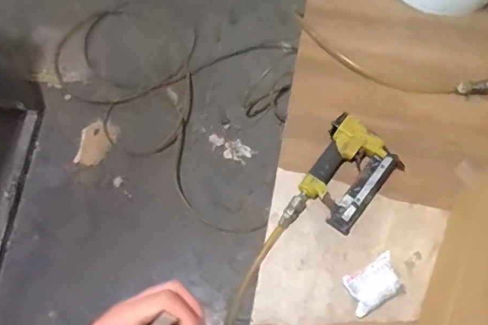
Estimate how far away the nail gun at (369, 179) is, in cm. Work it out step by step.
Edge pixels: (389, 151), (327, 222)
True span ≈ 17.2 cm
Apparent span = √((389 − 327)² + (222 − 151)²) = 94 px
Focal length ≈ 430 px
Distance from the camera = focal length × true span ÷ apparent span = 430 × 17.2 ÷ 94 = 78.7 cm
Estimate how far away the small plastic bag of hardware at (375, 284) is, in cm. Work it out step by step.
Edge pixels: (355, 312), (402, 284)
True span ≈ 9.2 cm
Apparent span = √((402 − 355)² + (312 − 284)²) = 55 px
Distance from the camera = focal length × true span ÷ apparent span = 430 × 9.2 ÷ 55 = 71.9 cm
